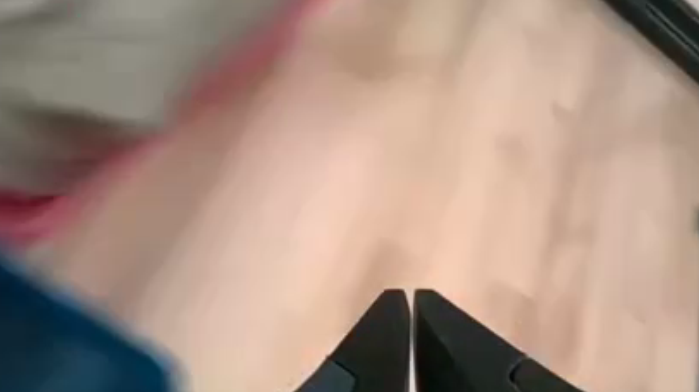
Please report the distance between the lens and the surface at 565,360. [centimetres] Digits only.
41.9

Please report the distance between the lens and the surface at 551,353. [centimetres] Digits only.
41.5

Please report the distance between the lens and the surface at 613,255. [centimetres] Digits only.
48.3

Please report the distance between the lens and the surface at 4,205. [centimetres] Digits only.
25.0

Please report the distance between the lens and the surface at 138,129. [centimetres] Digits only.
24.0

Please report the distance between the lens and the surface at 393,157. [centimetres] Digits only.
40.2

